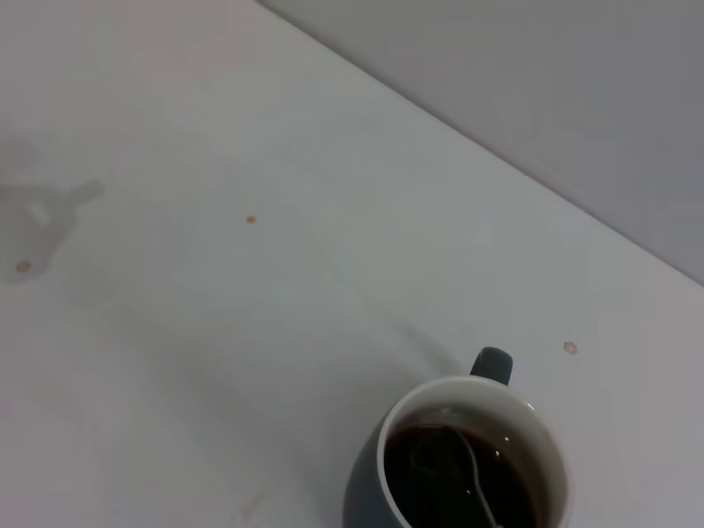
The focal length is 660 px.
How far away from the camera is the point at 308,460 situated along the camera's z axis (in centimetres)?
34.8

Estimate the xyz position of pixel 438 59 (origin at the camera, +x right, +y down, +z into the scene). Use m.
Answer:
(0.058, -0.152, 0.494)

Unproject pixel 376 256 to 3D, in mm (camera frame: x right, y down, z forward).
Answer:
(11, -6, 440)

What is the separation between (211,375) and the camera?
372 mm

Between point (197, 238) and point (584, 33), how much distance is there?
0.878 feet

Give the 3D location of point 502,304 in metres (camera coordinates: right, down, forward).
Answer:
(0.092, 0.025, 0.429)

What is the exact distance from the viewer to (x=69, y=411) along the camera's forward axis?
13.73 inches

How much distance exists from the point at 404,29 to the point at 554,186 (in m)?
0.162

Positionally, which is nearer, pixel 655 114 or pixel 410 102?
pixel 655 114

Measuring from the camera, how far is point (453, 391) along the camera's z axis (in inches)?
11.62

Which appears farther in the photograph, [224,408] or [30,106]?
[30,106]

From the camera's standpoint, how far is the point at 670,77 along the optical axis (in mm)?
379

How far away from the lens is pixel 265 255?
1.408 ft

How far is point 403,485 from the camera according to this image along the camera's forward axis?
0.325 meters

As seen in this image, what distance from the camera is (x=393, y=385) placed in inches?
15.05

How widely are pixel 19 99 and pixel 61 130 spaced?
1.86 inches

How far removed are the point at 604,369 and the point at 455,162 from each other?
190 mm

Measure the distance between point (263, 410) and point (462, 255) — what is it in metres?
0.173

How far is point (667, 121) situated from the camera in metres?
0.398

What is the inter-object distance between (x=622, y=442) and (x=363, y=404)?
148 millimetres

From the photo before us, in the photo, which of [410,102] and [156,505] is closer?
[156,505]
